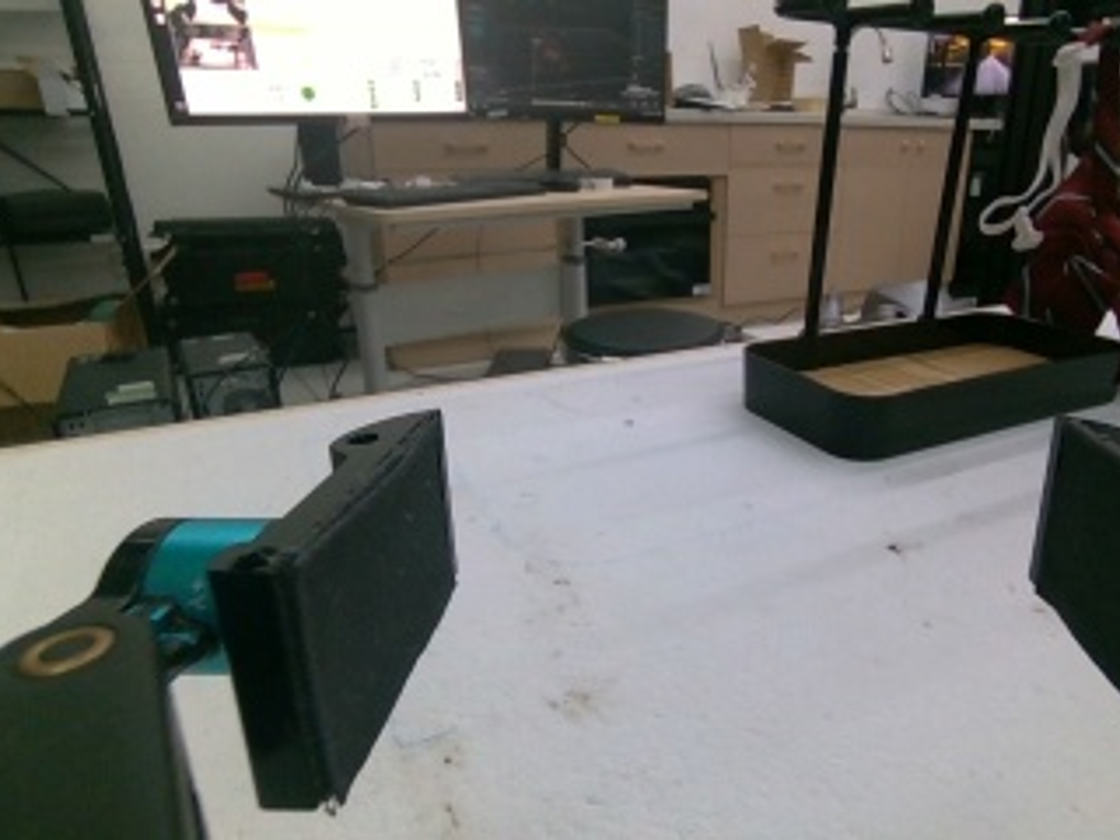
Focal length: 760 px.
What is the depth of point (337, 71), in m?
1.487
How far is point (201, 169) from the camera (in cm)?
255.8
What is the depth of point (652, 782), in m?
0.165
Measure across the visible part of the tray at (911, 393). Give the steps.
Physical size ~ 19.5 cm
Opposite edges: (750, 409), (1118, 359)
Size in pixels = sqrt((1118 - 750)**2 + (409 - 359)**2) = 371 px
